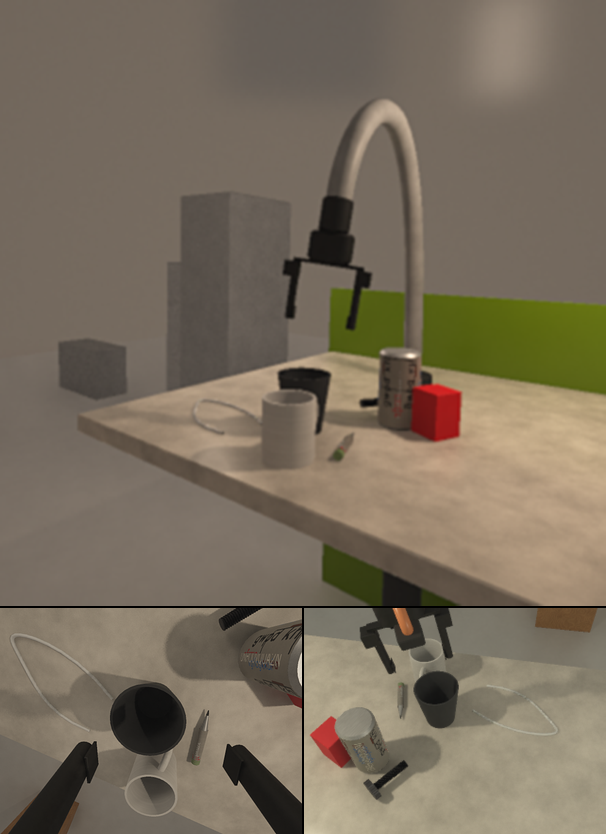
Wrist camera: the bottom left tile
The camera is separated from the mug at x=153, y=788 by 11.8 inches.
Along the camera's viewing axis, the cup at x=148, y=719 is 11.0 inches out.
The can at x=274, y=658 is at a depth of 6.1 inches.
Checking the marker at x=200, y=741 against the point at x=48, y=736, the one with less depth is the marker at x=200, y=741.
